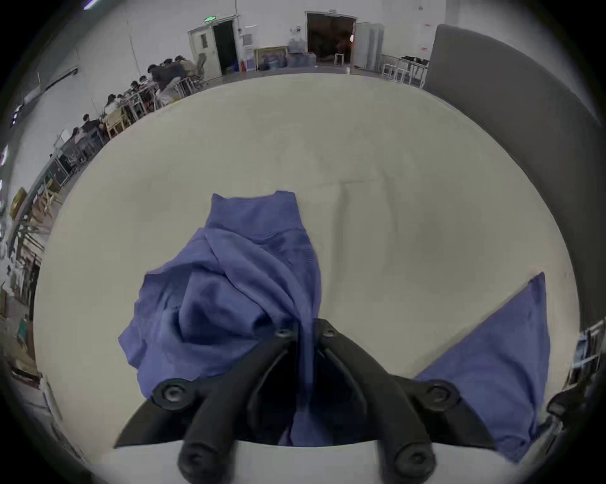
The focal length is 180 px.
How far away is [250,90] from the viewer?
0.459 m

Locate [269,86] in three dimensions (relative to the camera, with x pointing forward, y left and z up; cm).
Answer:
(47.5, 12.2, 55.9)

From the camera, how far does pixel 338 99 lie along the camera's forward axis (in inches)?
14.56

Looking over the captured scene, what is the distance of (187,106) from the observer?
461mm

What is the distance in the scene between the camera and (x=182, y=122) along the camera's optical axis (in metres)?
0.359

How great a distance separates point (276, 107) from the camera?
0.341 metres

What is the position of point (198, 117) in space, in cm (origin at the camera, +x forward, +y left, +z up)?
(36.3, 29.2, 34.9)

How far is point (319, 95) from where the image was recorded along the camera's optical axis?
1.260 ft

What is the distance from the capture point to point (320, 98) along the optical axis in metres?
0.372

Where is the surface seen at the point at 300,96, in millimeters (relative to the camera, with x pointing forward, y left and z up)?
(385, 9, 399)

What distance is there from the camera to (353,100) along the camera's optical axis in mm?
373

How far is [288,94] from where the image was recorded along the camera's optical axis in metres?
0.395
